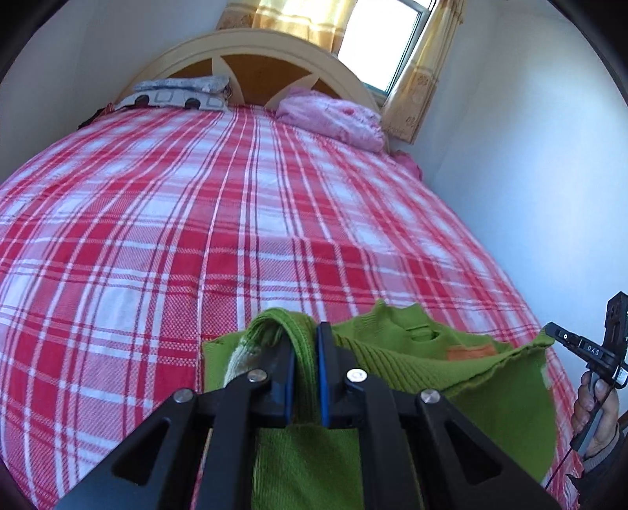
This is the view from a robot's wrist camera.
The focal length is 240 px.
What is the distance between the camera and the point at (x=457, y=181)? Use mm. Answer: It's roughly 1577 mm from the lens.
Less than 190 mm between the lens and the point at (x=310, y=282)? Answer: Nope.
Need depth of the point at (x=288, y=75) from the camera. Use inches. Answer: 41.9 in.
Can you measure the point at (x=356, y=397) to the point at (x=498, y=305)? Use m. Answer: That's roughly 0.492 m.
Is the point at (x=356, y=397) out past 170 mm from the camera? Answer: Nope.
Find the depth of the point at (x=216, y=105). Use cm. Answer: It's 89.6 cm away.
